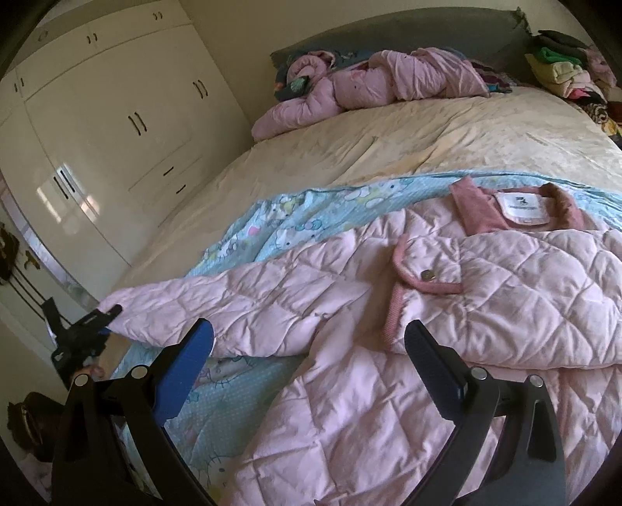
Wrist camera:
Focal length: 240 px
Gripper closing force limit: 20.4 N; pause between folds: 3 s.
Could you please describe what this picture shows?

A robot or hand-held gripper with dark jaws is over a bed where a pink quilted jacket lies on a light blue patterned cloth, with more clothes near the headboard and white cupboards to the left.

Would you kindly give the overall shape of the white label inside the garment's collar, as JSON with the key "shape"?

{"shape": "rectangular"}

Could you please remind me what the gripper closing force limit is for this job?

20.4 N

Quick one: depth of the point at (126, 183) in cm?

Around 136.3 centimetres.

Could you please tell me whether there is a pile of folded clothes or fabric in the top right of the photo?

Yes, there is.

